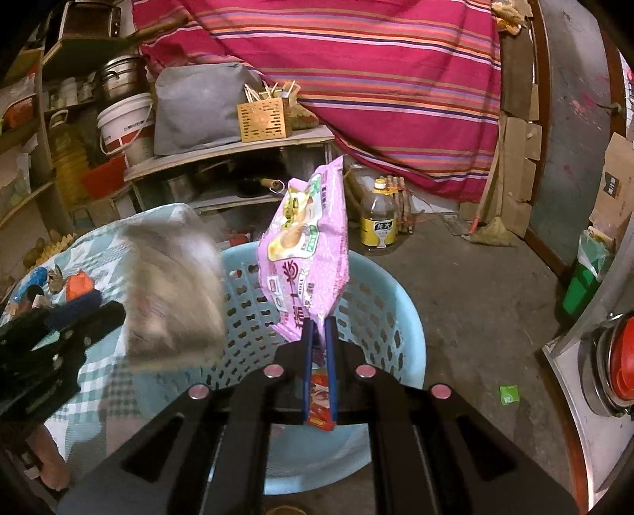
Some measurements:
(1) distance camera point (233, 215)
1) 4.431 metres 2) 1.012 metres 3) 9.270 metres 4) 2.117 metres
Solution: 2
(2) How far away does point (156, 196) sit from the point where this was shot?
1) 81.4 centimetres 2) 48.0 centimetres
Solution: 1
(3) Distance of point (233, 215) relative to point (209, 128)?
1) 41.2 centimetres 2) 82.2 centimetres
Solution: 1
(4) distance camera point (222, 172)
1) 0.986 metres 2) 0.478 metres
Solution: 1
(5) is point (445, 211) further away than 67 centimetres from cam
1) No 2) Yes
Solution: 2
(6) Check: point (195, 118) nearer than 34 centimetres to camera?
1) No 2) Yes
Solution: 1
